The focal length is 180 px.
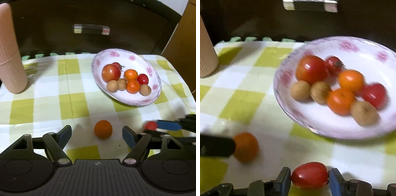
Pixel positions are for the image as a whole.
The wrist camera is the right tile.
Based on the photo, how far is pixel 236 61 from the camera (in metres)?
0.34

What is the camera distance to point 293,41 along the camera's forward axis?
0.35 m

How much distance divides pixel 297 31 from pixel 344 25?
9.4 centimetres

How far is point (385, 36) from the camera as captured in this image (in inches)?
10.85

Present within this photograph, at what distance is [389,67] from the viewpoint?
0.25 m

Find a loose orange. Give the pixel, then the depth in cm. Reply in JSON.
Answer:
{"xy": [246, 147], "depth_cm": 18.9}

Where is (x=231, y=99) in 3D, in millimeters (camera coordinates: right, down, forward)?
(-102, -1, 274)

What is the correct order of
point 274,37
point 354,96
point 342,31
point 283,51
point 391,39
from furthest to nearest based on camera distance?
1. point 274,37
2. point 283,51
3. point 342,31
4. point 391,39
5. point 354,96

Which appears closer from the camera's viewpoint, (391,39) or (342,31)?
(391,39)

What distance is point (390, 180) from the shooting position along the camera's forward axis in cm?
15.9

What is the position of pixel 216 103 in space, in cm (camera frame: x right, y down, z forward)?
(-12.9, 0.4, 27.4)

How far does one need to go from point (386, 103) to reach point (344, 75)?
0.06 m

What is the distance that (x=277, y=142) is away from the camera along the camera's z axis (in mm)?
214

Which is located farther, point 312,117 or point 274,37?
point 274,37

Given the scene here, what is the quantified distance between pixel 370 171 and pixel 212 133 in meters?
0.21

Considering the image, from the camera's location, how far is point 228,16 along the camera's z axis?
14.79 inches

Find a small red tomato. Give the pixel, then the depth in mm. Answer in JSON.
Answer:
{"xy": [310, 175], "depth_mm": 129}

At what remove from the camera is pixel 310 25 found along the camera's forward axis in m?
0.32

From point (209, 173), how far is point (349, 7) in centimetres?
31.4
